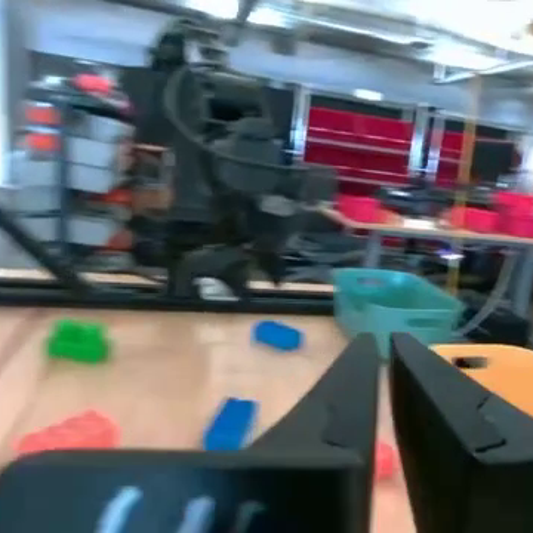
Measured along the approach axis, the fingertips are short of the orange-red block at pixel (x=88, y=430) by 21.1 cm.
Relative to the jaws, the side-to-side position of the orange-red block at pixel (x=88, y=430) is 20.8 cm to the left.
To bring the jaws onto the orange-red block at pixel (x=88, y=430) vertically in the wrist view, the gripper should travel 19.7 cm down.
